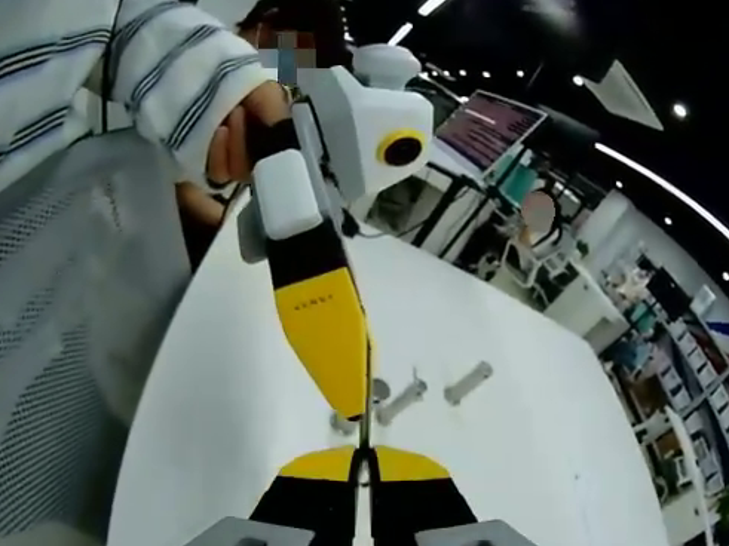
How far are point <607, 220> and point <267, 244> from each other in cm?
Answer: 633.5 cm
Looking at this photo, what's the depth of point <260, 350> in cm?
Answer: 27.2 cm
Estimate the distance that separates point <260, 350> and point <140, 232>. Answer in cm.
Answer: 15.5 cm
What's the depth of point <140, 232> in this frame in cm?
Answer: 21.7 cm
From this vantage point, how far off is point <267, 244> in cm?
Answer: 10.7 cm
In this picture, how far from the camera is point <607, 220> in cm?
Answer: 445.9 cm
